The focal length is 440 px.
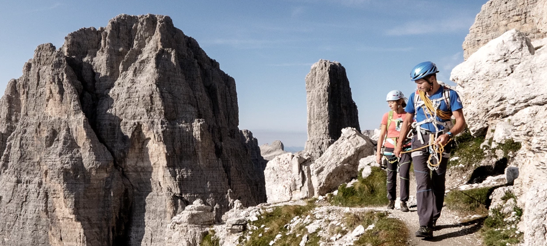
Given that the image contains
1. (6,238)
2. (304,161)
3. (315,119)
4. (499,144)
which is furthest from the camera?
(315,119)

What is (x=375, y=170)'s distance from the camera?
13.8 meters

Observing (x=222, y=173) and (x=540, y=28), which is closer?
(x=540, y=28)

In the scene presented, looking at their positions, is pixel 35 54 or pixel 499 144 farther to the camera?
pixel 35 54

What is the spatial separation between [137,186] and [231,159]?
30.3 ft

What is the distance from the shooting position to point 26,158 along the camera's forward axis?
36.6 meters

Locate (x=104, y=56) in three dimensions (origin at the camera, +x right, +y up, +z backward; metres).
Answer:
(-16.62, 6.54, -41.60)

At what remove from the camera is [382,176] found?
43.6ft

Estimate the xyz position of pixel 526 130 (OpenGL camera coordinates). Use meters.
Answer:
(4.23, -0.15, -7.88)

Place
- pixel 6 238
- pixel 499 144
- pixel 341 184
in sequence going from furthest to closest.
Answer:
pixel 6 238 > pixel 341 184 > pixel 499 144

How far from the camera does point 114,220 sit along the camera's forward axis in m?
36.5

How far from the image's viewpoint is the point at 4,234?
35.5m

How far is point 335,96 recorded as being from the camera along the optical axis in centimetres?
4358

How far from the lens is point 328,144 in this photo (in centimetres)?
4192

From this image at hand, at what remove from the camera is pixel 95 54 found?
43.0 m

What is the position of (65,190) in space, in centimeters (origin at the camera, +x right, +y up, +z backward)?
(-1740, -562, -3442)

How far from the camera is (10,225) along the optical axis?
116 feet

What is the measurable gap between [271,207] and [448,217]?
6137 millimetres

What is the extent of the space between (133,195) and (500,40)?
3344 cm

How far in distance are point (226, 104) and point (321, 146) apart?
1142cm

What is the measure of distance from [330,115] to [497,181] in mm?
32025

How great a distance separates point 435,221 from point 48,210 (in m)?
34.5

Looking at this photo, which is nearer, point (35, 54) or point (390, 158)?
point (390, 158)
